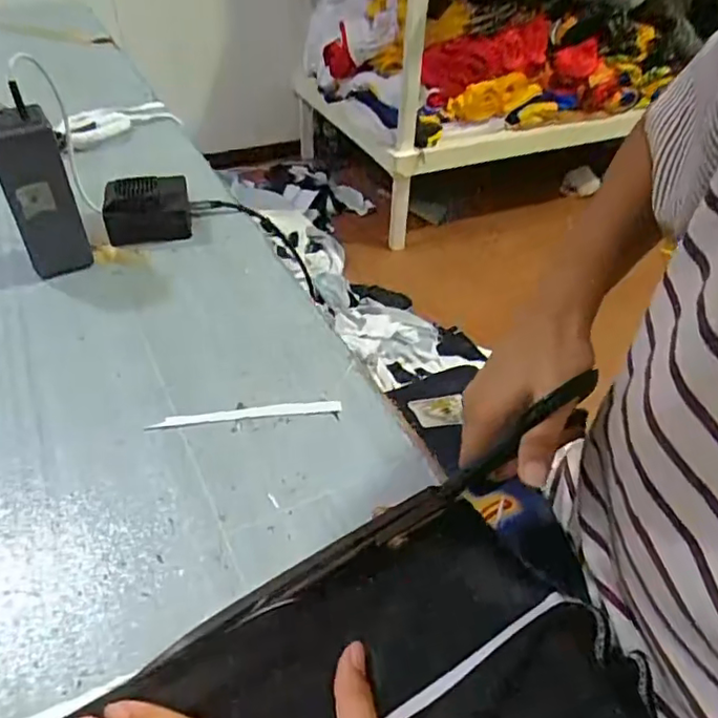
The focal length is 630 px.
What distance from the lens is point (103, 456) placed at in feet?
1.34

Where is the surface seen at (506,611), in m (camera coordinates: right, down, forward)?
(0.078, 0.133, 0.330)

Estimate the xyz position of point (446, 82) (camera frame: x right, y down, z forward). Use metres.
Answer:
(0.229, -0.725, 1.651)

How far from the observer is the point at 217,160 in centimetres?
217.2

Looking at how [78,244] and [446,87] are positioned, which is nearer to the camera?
[78,244]

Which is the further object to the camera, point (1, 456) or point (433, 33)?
point (433, 33)

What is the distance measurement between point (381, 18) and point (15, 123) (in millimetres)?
1391

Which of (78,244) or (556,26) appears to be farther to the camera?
(556,26)

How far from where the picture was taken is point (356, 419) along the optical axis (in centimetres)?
43.5

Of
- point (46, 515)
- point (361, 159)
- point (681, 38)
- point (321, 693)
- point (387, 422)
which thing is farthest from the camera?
point (361, 159)

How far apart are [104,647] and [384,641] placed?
0.463ft

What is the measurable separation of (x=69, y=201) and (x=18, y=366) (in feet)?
0.46

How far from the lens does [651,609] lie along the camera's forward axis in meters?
0.33

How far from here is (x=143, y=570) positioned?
349mm

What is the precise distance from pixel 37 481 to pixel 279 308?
22.2 cm

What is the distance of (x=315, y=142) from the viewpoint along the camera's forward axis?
2.18 meters

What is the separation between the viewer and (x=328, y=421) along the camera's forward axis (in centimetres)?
43.4

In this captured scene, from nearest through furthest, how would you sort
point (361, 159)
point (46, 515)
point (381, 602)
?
point (381, 602) → point (46, 515) → point (361, 159)

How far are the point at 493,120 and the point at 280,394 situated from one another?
151.2 cm

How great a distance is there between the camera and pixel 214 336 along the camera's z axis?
1.621ft

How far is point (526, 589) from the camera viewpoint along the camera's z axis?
34.4 centimetres

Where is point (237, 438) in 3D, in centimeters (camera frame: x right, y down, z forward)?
(-8.2, 5.3, 42.2)

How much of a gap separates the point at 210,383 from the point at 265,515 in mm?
121
